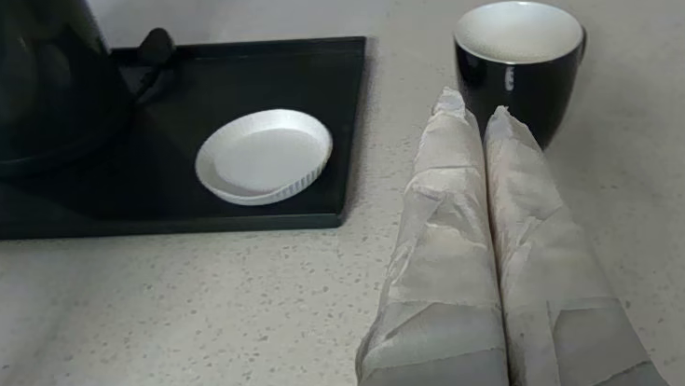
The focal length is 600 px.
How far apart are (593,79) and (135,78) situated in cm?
41.7

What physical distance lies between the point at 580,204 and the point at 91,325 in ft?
1.051

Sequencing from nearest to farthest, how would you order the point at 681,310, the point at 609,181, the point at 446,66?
the point at 681,310, the point at 609,181, the point at 446,66

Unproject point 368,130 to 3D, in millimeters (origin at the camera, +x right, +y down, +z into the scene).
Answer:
(22, -51, 493)

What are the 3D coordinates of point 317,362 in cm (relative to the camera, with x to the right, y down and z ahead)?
(-1.3, 9.5, 34.8)

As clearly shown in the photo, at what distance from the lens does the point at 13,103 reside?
47.2 cm

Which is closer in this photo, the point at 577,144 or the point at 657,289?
the point at 657,289

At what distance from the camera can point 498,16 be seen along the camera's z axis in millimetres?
432

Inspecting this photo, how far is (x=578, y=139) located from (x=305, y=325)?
250 millimetres

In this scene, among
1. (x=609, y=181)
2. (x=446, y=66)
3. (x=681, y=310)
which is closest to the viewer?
(x=681, y=310)

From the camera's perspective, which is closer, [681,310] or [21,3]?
[681,310]

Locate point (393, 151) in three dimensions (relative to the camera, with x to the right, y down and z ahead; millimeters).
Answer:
(41, -32, 469)

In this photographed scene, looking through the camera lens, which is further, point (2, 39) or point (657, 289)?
point (2, 39)

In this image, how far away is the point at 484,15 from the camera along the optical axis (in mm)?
429

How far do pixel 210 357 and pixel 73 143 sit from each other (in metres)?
0.239

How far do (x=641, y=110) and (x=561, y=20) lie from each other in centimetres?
11.5

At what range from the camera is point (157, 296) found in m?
0.399

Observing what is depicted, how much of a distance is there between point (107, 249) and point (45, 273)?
0.128ft

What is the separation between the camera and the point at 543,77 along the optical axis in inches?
14.70

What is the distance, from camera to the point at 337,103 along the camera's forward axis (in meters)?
0.525

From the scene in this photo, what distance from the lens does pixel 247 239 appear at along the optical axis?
0.422 metres

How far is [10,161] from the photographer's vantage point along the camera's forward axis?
0.495 m

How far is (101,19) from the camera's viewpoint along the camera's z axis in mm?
696
